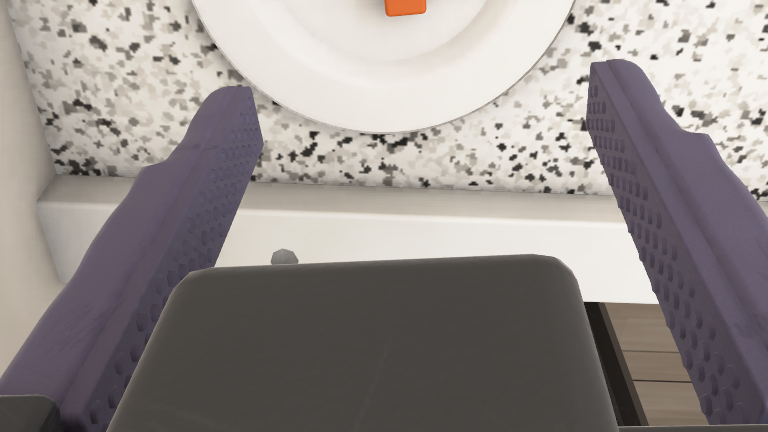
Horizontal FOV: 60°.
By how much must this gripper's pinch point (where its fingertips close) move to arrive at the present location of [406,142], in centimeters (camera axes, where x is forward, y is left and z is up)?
(20.3, -0.4, 1.3)

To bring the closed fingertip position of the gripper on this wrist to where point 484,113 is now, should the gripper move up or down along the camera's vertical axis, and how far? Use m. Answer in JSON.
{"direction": "up", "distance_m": 0.027}

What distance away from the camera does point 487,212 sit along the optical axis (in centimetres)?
37.0

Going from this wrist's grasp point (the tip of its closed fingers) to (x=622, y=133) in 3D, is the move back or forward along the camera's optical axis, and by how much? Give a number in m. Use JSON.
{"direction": "back", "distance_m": 0.035}

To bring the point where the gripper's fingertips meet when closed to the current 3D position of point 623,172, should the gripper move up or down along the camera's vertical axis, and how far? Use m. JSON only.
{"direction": "down", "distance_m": 0.019}

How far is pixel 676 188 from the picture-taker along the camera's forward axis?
0.112 metres

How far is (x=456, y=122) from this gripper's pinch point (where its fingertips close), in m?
0.199

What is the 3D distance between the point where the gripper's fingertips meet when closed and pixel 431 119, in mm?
180

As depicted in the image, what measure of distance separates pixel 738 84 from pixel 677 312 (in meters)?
0.292

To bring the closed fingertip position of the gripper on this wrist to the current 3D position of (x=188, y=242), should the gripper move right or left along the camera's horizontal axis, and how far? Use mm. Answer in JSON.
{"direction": "left", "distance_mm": 43}

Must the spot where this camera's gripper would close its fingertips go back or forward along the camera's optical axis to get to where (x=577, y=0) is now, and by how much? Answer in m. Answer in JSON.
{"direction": "forward", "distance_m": 0.156}

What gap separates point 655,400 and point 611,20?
72.12 inches

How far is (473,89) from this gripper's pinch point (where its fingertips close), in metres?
0.176

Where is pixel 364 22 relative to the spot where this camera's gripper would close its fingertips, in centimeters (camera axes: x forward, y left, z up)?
(15.7, 1.8, 6.6)

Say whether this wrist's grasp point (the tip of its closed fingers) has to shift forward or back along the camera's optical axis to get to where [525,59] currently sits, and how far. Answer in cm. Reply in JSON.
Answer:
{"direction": "forward", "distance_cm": 15.8}

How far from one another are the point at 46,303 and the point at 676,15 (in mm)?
365

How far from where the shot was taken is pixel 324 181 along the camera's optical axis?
0.386m

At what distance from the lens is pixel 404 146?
371mm

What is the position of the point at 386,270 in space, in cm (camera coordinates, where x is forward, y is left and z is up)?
(5.0, 0.0, -0.4)

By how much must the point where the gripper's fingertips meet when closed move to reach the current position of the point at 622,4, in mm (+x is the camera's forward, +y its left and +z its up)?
(157, -106, 74)
